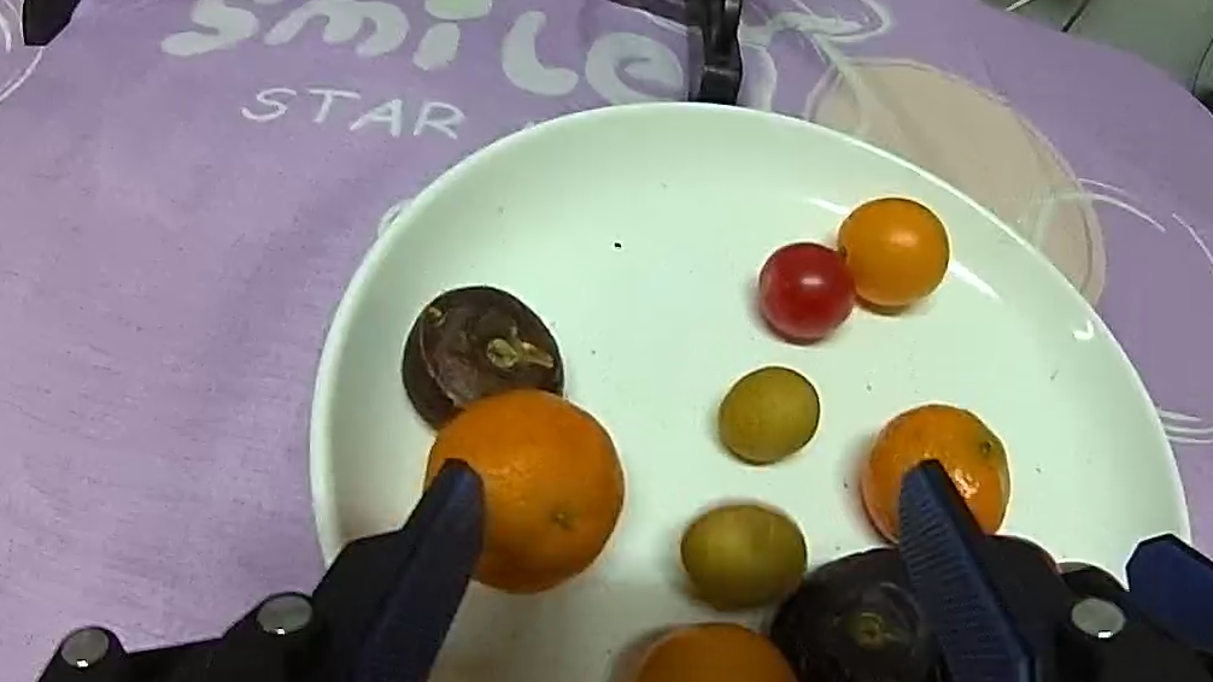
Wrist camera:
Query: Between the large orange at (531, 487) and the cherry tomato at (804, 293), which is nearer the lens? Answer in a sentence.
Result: Of the cherry tomato at (804, 293) and the large orange at (531, 487), the shallower in depth is the large orange.
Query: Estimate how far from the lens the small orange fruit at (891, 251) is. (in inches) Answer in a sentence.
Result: The range from the camera to the small orange fruit at (891, 251) is 9.4 inches.
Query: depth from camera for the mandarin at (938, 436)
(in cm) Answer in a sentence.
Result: In this image, the depth of the mandarin at (938, 436) is roughly 18.3 centimeters.
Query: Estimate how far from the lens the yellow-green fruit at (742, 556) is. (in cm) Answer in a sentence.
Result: The yellow-green fruit at (742, 556) has a depth from the camera of 15.5 centimeters.
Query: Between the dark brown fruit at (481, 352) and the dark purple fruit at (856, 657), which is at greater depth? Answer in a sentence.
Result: Depth comparison of the dark brown fruit at (481, 352) and the dark purple fruit at (856, 657): the farther is the dark brown fruit.
